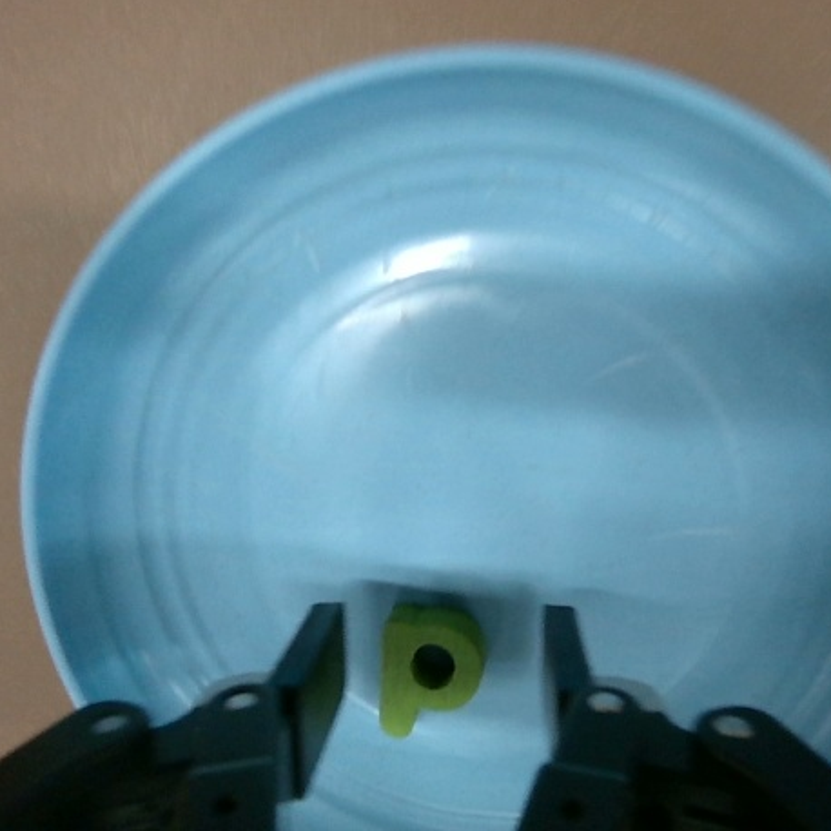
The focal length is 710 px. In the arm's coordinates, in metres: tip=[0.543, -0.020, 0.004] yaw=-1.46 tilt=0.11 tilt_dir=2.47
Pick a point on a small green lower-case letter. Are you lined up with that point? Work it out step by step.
Small green lower-case letter: pixel (432, 645)
Where the gripper would land: (441, 665)
Offset right in the image ≈ -0.001 m
Offset up in the image ≈ 0.005 m
Image right, in the arm's axes = (cos(yaw), sin(yaw)) = (cos(-1.46), sin(-1.46)) = (0.111, -0.994)
Image up, in the arm's axes = (-sin(yaw), cos(yaw)) = (0.994, 0.111)
Move = offset right × image right + offset up × image up = -0.001 × (0.111, -0.994) + 0.005 × (0.994, 0.111) = (0.005, 0.002) m
Goal = tip + move = (0.543, -0.020) + (0.005, 0.002) = (0.548, -0.018) m
Length of the move = √(0.005² + 0.002²) = 0.005 m
Lined up (within 0.02 m)? 0.005 < 0.02, so yes
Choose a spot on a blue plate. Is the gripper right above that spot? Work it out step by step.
Blue plate: pixel (512, 331)
Where the gripper would land: (441, 665)
Offset right in the image ≈ 0.018 m
Offset up in the image ≈ 0.079 m
Image right, in the arm's axes = (cos(yaw), sin(yaw)) = (cos(-1.46), sin(-1.46)) = (0.111, -0.994)
Image up, in the arm's axes = (-sin(yaw), cos(yaw)) = (0.994, 0.111)
Move = offset right × image right + offset up × image up = 0.018 × (0.111, -0.994) + 0.079 × (0.994, 0.111) = (0.081, -0.009) m
Goal = tip + move = (0.543, -0.020) + (0.081, -0.009) = (0.624, -0.029) m
Length of the move = √(0.081² + (-0.009)²) = 0.081 m
Lined up (within 0.02 m)? 0.081 ≥ 0.02, so no
